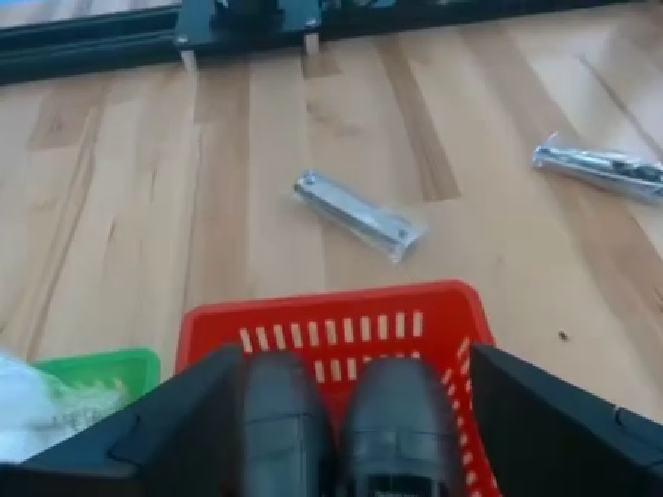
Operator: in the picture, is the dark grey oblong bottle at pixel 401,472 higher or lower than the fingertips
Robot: lower
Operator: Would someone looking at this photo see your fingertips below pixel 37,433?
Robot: no
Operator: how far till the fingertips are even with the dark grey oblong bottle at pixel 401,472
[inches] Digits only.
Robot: 1.3
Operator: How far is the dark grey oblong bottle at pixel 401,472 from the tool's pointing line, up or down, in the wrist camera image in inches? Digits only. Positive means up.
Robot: -2.4
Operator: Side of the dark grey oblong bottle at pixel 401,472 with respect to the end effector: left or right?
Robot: right
